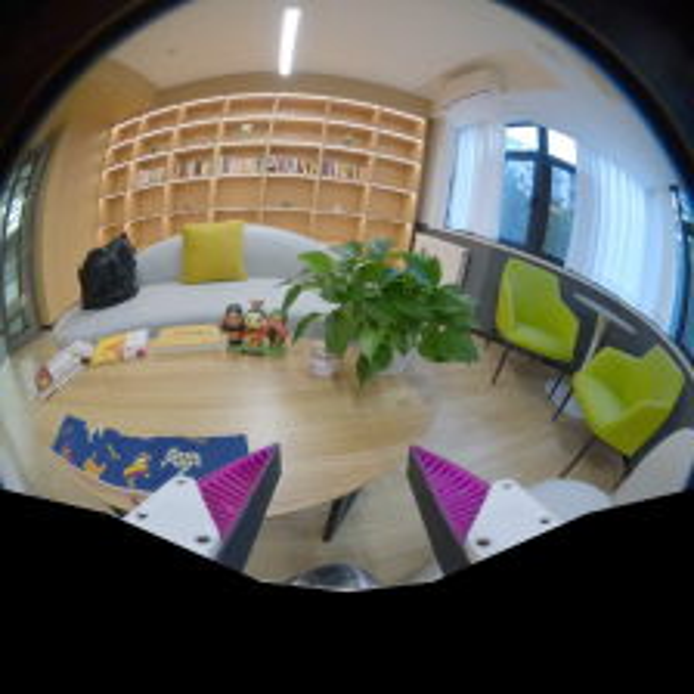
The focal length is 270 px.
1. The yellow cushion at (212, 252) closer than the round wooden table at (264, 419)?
No.
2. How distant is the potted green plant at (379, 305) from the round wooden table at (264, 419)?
The distance is about 32.0 cm.
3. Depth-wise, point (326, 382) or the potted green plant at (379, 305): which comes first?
That would be the potted green plant at (379, 305).
